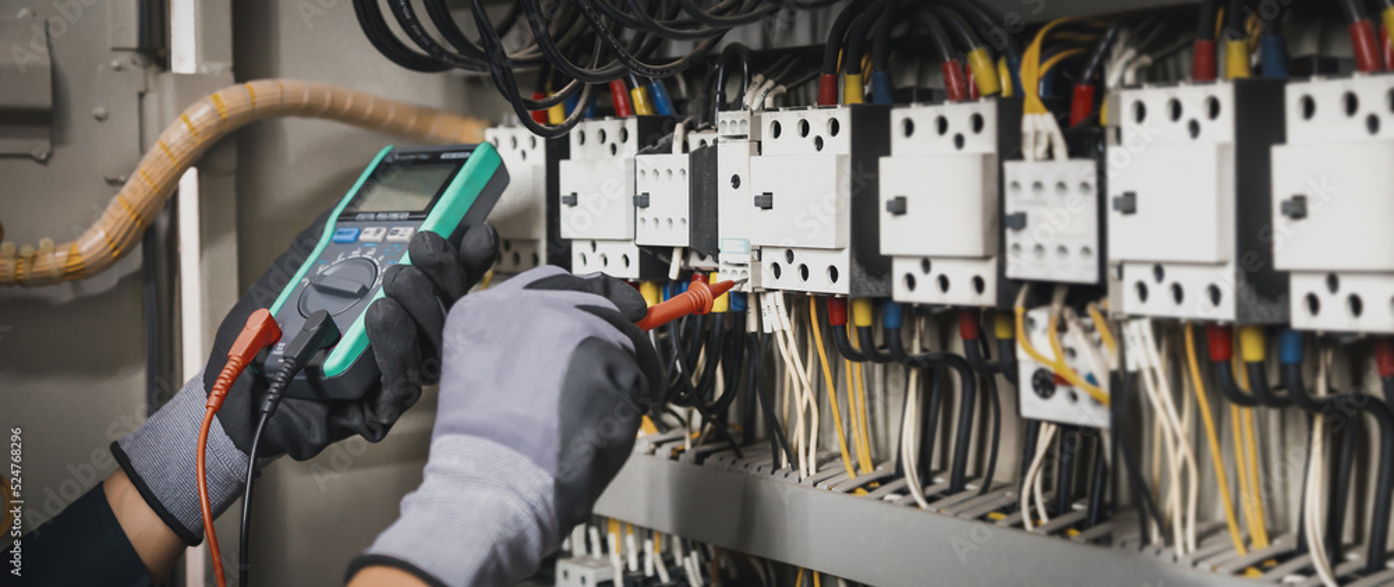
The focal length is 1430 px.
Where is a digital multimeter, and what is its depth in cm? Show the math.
Pixel: (377, 248)
Edge pixels: (287, 396), (460, 145)
Size in the image = sqrt((460 - 287)**2 + (396 - 145)**2) = 305 px
Real size ~ 15.5 cm
Depth = focal length * real size / size in the image = 1430 * 15.5 / 305 = 72.7 cm
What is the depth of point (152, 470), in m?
0.71
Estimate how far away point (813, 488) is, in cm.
70.8
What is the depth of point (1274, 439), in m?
0.61
